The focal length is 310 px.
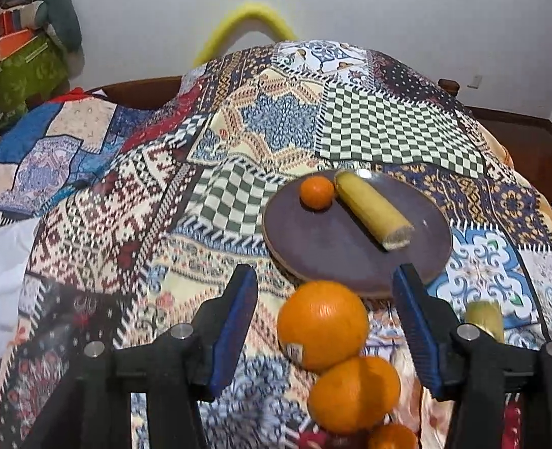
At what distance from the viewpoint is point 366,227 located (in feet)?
1.037

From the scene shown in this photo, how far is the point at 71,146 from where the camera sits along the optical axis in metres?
0.684

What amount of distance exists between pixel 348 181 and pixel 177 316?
223 millimetres

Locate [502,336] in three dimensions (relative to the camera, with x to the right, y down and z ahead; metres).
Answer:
(0.176, 0.098, 0.192)

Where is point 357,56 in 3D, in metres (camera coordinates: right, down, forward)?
(0.162, -0.350, 0.568)

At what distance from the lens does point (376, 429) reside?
0.566ft

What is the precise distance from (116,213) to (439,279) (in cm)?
34.2

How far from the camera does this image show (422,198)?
13.12 inches

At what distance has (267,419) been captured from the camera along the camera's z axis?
0.192 meters

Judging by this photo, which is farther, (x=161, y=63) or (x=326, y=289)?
(x=161, y=63)

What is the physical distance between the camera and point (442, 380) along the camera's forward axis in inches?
2.36

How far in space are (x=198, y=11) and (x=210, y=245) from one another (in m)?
1.289

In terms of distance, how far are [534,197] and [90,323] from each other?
0.570m

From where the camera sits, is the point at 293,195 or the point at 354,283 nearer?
the point at 354,283

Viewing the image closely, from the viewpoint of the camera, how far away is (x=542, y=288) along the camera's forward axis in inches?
10.02

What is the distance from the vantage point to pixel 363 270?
27.5cm

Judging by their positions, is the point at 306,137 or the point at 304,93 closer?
the point at 306,137

